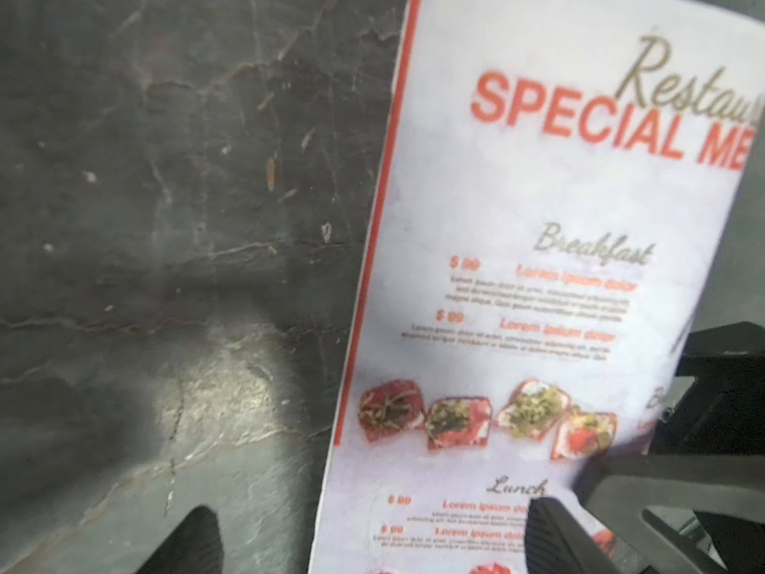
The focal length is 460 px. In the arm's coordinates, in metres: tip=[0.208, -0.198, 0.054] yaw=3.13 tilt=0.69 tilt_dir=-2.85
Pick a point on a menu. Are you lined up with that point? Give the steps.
Menu: pixel (580, 90)
Where the gripper would land if lowered vertically: (270, 429)
Offset right in the picture ≈ 0.055 m
Offset up in the picture ≈ 0.083 m
Picture right, in the arm's axes = (cos(yaw), sin(yaw)) = (cos(3.13), sin(3.13)) = (-1.000, 0.012)
Picture up, in the arm's axes = (-sin(yaw), cos(yaw)) = (-0.012, -1.000)
Move = offset right * picture right + offset up * picture up = 0.055 * (-1.000, 0.012) + 0.083 * (-0.012, -1.000) = (-0.056, -0.082) m
Goal = tip + move = (0.208, -0.198) + (-0.056, -0.082) = (0.152, -0.280) m
Distance to move = sqrt((-0.056)^2 + (-0.082)^2) = 0.099 m
Lined up (within 0.02 m)? 0.099 >= 0.02, so no
